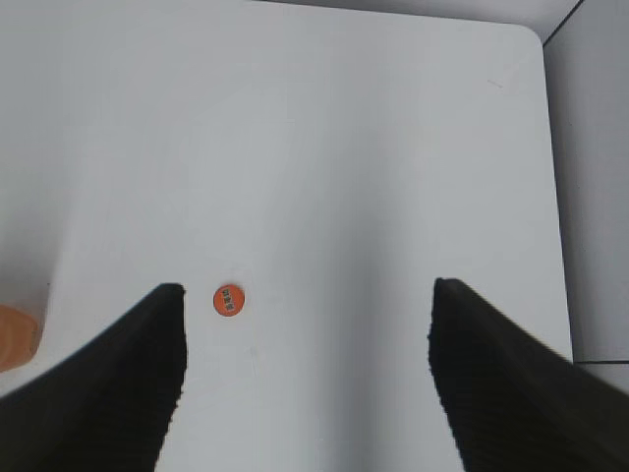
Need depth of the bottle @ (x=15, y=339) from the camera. ~16.5 inches
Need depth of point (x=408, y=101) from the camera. ~21.1 inches
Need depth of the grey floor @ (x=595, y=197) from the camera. ~19.7 inches
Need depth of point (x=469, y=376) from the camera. ~3.8 inches
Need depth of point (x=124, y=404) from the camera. ~3.3 inches
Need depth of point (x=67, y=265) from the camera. ~18.8 inches
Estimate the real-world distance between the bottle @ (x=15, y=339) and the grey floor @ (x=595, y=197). ~22.3 inches
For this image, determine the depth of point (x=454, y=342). ~4.1 inches
